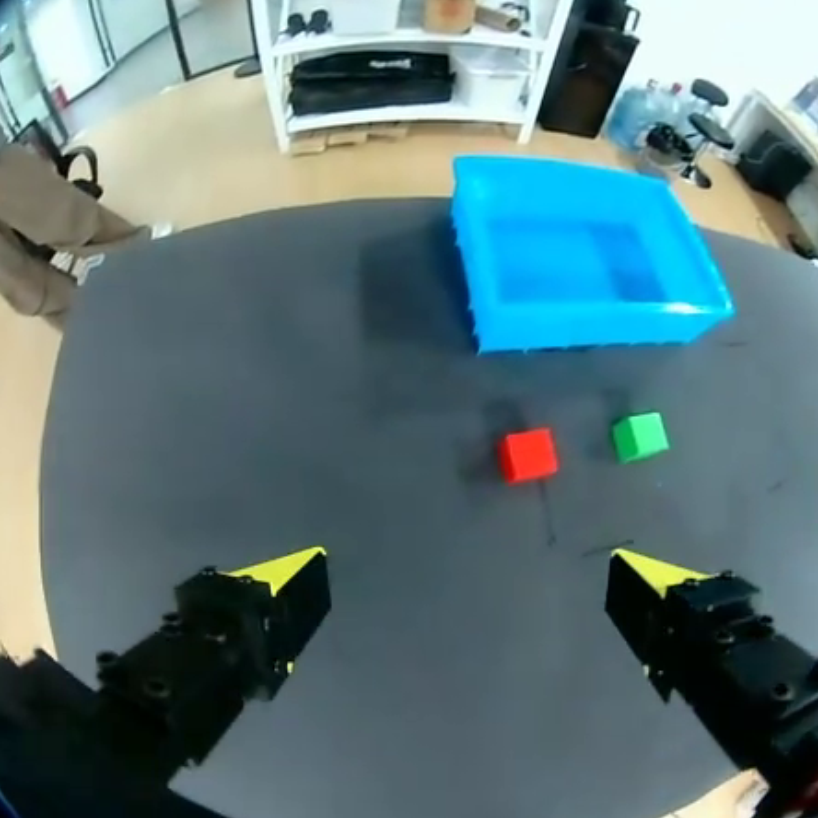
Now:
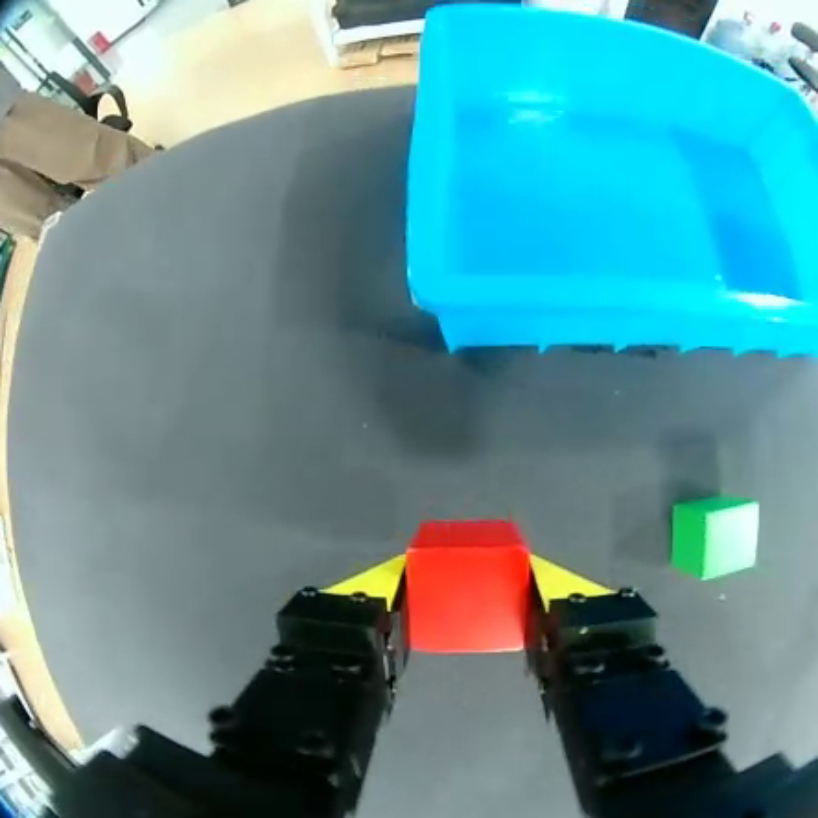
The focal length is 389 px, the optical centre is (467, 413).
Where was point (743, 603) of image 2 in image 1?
[676, 488]
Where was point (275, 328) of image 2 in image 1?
[368, 347]
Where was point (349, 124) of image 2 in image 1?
[388, 223]
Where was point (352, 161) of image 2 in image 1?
[398, 248]
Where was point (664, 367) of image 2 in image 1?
[592, 356]
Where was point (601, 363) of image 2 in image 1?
[556, 357]
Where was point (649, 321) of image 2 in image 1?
[580, 325]
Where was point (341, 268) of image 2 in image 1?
[406, 313]
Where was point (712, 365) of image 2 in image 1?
[618, 353]
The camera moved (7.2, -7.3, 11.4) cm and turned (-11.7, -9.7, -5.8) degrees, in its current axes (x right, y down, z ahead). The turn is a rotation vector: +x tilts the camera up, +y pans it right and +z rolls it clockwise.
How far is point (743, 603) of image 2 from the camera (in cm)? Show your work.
Match in image 1: (676, 488)
Lens distortion: too large to triangulate
Depth by eye ≈ 14.6 cm
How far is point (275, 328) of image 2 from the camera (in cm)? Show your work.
Match in image 1: (368, 347)
Lens distortion: too large to triangulate
Depth by eye ≈ 16.3 cm
